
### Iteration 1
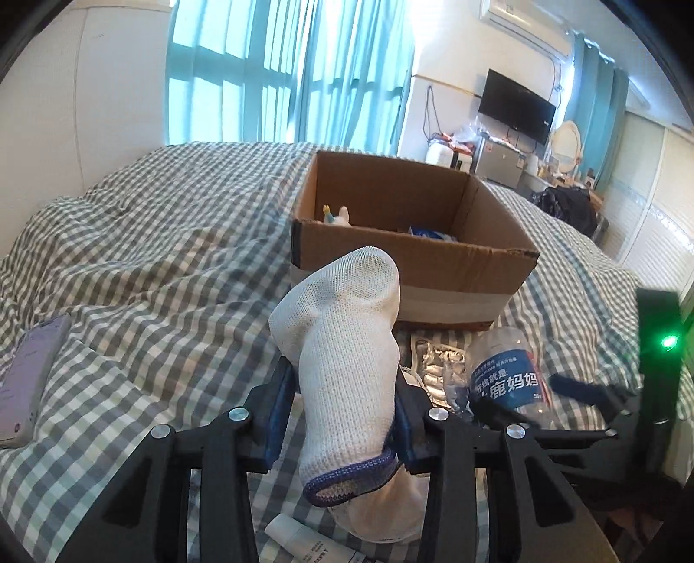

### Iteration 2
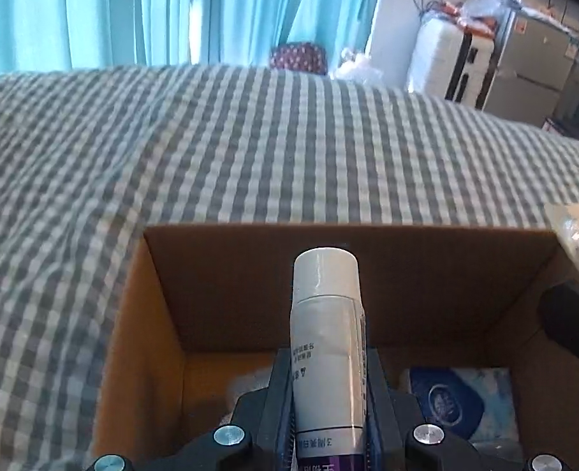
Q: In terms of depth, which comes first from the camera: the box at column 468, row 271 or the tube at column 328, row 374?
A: the tube
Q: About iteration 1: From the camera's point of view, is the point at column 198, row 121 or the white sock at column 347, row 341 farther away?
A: the point at column 198, row 121
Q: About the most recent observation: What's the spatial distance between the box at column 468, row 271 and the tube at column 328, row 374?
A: 12.7 centimeters
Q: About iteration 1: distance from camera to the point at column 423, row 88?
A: 153.3 centimeters
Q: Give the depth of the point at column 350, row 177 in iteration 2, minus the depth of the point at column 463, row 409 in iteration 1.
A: 15.3 centimeters
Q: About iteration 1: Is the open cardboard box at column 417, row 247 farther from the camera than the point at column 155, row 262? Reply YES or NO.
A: NO
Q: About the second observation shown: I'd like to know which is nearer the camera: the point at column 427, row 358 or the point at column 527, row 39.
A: the point at column 427, row 358
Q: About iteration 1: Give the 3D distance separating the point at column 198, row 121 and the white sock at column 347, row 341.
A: 114.6 centimeters
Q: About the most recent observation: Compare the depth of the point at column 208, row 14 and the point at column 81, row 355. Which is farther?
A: the point at column 208, row 14
